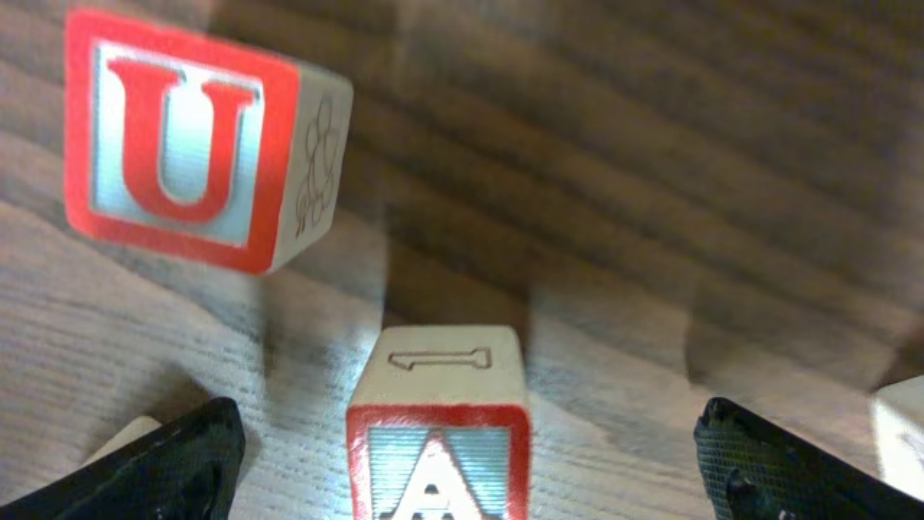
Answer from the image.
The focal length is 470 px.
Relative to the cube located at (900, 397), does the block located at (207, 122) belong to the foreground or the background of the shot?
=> the foreground
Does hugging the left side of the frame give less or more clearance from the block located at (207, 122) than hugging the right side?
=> less
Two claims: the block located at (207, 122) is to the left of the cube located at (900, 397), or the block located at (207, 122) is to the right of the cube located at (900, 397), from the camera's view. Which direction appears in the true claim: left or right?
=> left
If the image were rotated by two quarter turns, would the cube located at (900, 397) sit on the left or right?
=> left
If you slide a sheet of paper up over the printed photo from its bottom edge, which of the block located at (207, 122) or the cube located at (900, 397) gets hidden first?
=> the cube
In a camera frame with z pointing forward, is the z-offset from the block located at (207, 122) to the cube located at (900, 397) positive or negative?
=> positive
